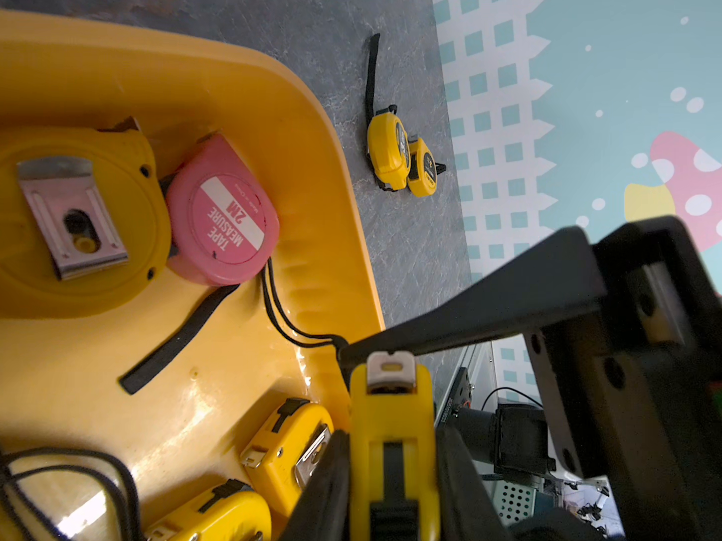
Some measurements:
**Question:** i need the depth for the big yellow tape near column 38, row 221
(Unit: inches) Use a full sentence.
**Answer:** The range from the camera to the big yellow tape near column 38, row 221 is 4.3 inches.

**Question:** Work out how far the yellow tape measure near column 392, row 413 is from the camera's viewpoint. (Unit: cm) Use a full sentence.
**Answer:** In this image, the depth of the yellow tape measure near column 392, row 413 is roughly 9.0 centimetres.

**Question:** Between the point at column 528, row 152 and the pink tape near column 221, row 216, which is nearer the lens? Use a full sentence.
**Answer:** Of the pink tape near column 221, row 216 and the point at column 528, row 152, the shallower in depth is the pink tape near column 221, row 216.

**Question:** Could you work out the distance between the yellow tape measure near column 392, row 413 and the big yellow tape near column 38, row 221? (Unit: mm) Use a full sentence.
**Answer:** The distance separating the yellow tape measure near column 392, row 413 and the big yellow tape near column 38, row 221 is roughly 117 millimetres.

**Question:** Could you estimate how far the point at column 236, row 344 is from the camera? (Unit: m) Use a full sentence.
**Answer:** In camera coordinates, the point at column 236, row 344 has a depth of 0.197 metres.

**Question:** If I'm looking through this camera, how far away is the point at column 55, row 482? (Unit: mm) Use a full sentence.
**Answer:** The point at column 55, row 482 appears at a camera distance of 135 millimetres.

